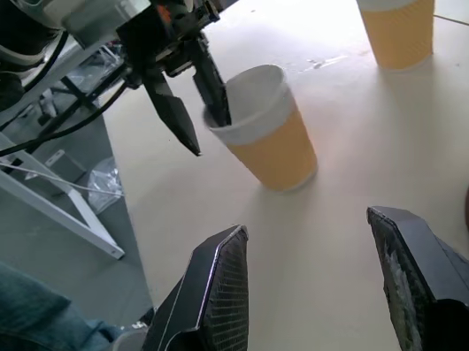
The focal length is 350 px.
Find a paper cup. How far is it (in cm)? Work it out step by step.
Location: (266, 135)
Endpoints: (235, 76), (283, 190)
Size in the image = √((283 − 235)² + (190 − 76)²) = 124 px
Physical size ≈ 10.2 cm
Depth = focal length × physical size / size in the image = 350 × 10.2 / 124 = 28.8 cm
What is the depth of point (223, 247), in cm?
8.3
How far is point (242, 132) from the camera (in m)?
0.256
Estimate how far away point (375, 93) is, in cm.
34.3
